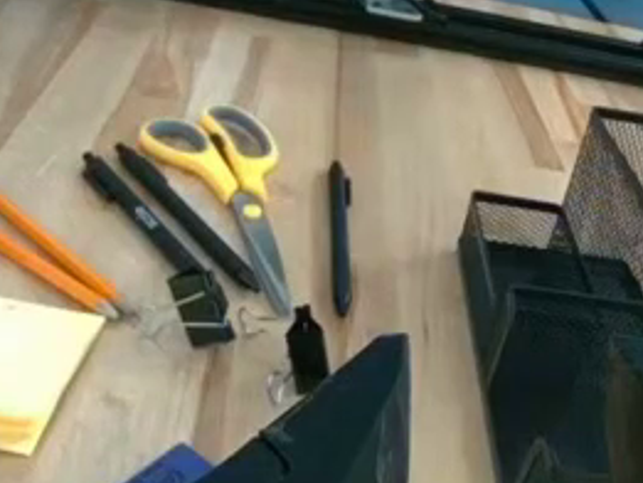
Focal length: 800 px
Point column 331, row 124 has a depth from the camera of 56 cm.
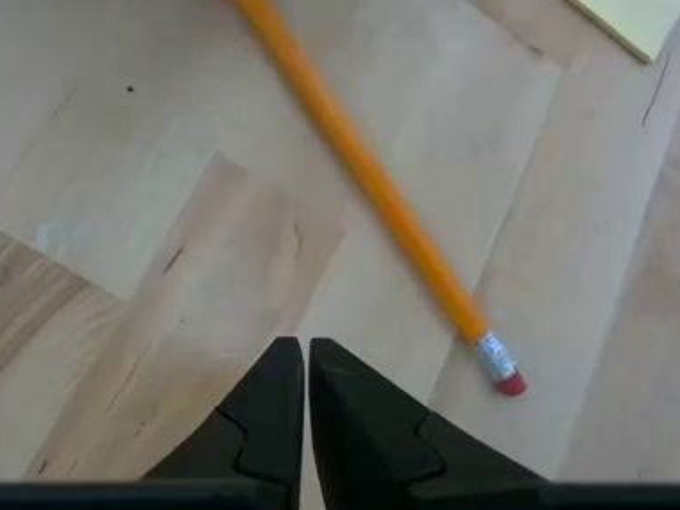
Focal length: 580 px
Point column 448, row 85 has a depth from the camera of 19 cm.
